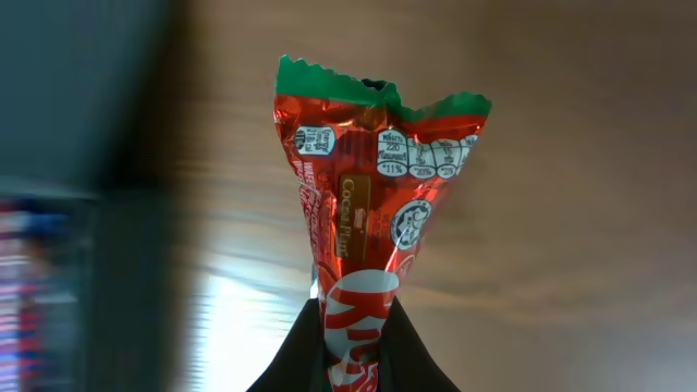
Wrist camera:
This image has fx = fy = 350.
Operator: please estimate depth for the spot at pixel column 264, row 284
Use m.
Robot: 0.238
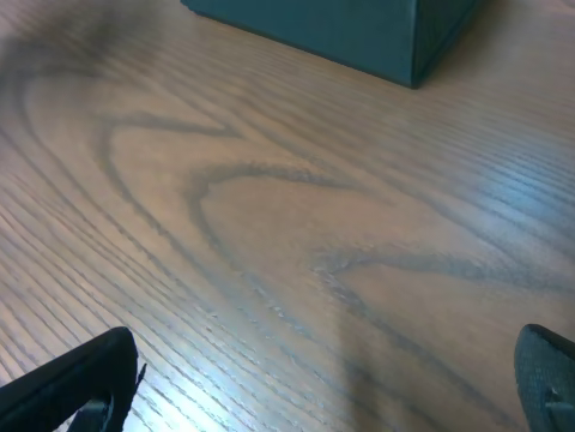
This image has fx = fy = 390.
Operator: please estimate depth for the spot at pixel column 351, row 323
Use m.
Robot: 0.179
